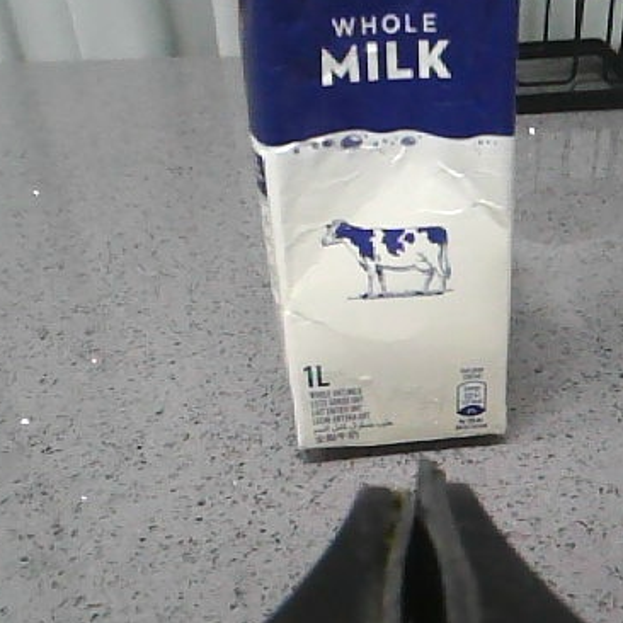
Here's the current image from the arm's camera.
- How much farther forward along the approach axis is the milk than the fingertips (m)?
- ~0.151 metres
- How far laterally do the gripper fingers have to travel to be aligned with the milk (m)?
- left 0.007 metres
